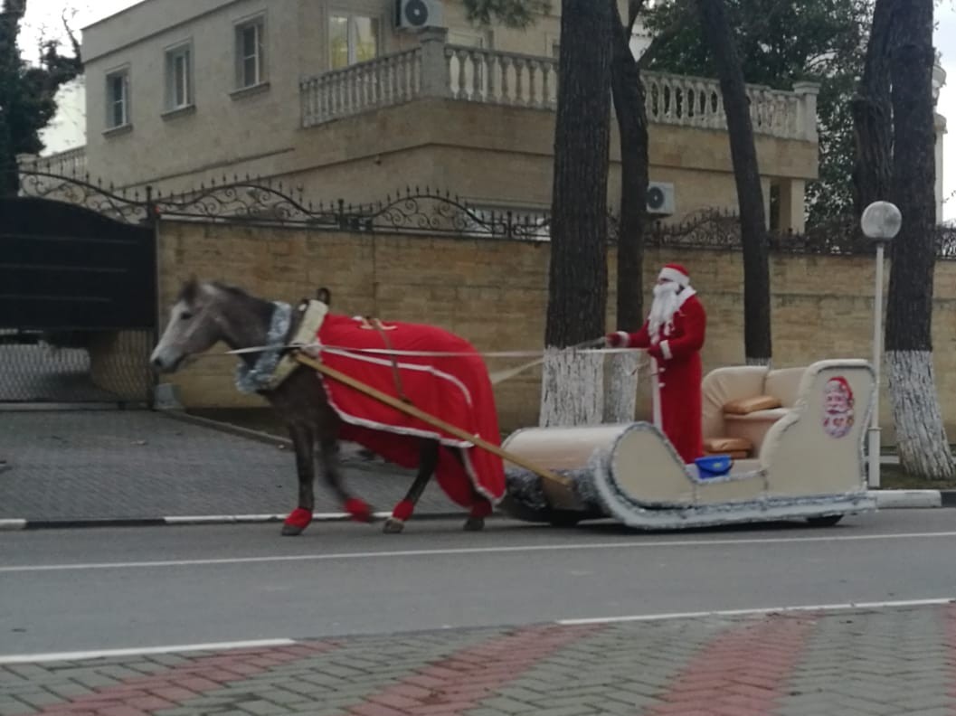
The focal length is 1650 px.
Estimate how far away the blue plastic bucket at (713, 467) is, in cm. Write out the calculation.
Endpoints: (696, 468), (732, 463)
Actual span ≈ 32.2 cm
Apparent span = √((732 − 696)² + (468 − 463)²) = 36 px
Depth = focal length × actual span / apparent span = 1650 × 32.2 / 36 = 1475.8 cm
